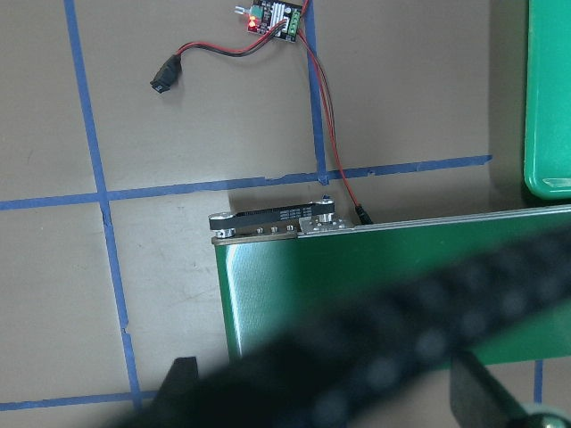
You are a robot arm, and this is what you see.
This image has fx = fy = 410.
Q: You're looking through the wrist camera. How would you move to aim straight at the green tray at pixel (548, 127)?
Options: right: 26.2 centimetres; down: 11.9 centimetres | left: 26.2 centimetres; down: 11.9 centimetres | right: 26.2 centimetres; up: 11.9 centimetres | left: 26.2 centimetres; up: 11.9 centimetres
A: right: 26.2 centimetres; up: 11.9 centimetres
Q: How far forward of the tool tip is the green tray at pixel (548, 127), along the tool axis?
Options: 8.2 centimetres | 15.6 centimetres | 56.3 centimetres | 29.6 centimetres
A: 29.6 centimetres
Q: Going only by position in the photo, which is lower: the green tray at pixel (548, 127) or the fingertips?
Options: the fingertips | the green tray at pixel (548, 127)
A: the fingertips
